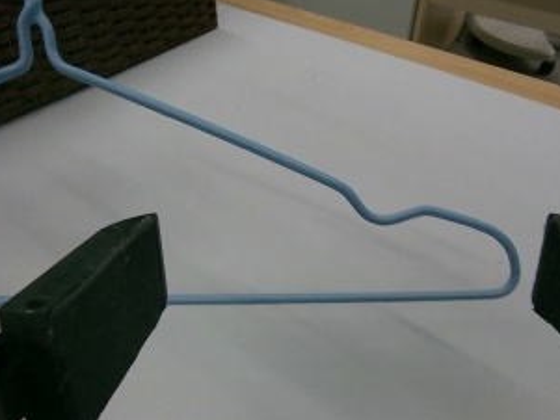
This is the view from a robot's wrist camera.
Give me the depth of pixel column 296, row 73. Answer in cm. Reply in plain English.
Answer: Pixel column 296, row 73 sits about 42.5 cm away.
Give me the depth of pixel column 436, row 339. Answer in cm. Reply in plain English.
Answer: Pixel column 436, row 339 sits about 21.7 cm away.
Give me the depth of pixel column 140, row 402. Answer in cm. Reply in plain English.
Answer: Pixel column 140, row 402 sits about 20.3 cm away.
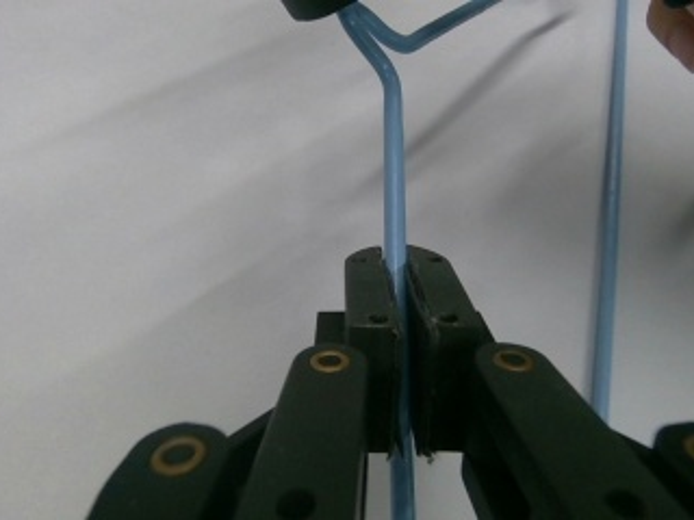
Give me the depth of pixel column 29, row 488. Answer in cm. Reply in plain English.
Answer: Pixel column 29, row 488 sits about 10.4 cm away.
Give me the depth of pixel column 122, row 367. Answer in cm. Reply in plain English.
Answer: Pixel column 122, row 367 sits about 11.8 cm away.
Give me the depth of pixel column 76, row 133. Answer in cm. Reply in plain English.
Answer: Pixel column 76, row 133 sits about 14.6 cm away.
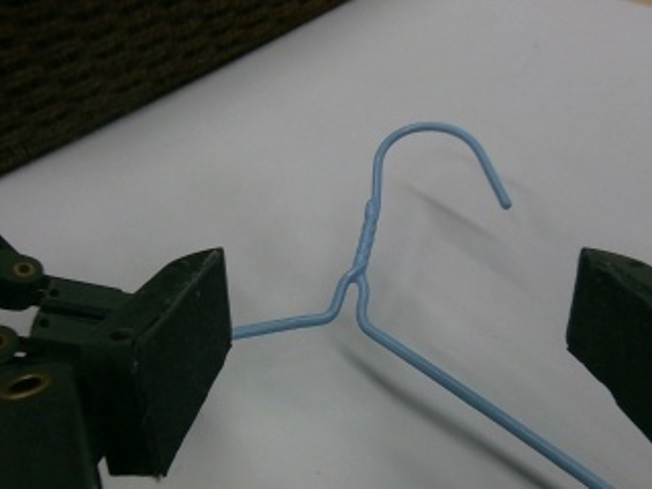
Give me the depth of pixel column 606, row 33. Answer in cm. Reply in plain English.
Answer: Pixel column 606, row 33 sits about 29.9 cm away.
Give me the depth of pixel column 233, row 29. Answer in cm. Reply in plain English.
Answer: Pixel column 233, row 29 sits about 32.8 cm away.
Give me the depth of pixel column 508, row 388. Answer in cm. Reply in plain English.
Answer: Pixel column 508, row 388 sits about 16.2 cm away.
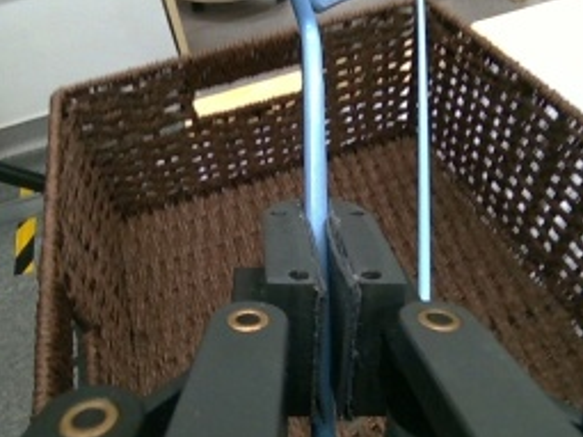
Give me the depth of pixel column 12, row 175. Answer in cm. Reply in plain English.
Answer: Pixel column 12, row 175 sits about 115.3 cm away.
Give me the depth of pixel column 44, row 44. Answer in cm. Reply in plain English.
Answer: Pixel column 44, row 44 sits about 127.7 cm away.
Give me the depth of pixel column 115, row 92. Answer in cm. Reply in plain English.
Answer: Pixel column 115, row 92 sits about 31.9 cm away.
